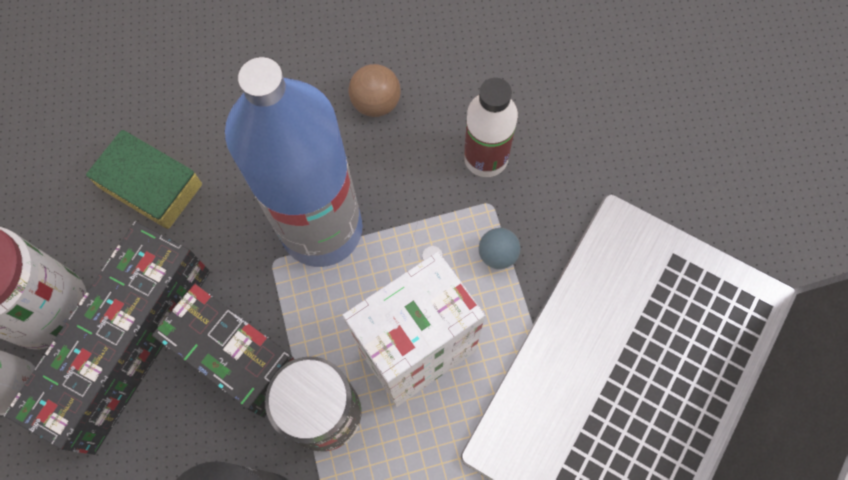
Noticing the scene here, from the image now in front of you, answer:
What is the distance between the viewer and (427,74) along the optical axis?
0.90 m

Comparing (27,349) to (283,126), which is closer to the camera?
(283,126)

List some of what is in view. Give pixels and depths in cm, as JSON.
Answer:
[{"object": "bottle", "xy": [490, 128], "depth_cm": 75.8}, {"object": "ball", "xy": [374, 90], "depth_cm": 83.5}]

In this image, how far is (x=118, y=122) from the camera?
34.89 inches

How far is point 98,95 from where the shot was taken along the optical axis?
89.8 centimetres

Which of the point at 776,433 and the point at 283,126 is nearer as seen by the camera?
the point at 283,126

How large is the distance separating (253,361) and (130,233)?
0.18 metres

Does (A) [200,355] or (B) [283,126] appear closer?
(B) [283,126]

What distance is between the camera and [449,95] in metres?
0.89

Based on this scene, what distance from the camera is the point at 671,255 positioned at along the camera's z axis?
2.667ft

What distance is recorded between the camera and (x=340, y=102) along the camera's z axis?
89.1 centimetres

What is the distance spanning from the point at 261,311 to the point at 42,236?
0.835 ft

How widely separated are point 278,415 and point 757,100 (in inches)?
24.53

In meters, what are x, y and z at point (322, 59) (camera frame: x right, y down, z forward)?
(-0.117, -0.208, 0.909)

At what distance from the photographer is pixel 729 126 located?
2.870 feet

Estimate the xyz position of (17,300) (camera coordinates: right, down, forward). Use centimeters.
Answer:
(-35.6, 5.3, 69.0)

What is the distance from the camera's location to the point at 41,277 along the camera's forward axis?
28.25 inches

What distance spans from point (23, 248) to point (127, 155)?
0.17 m
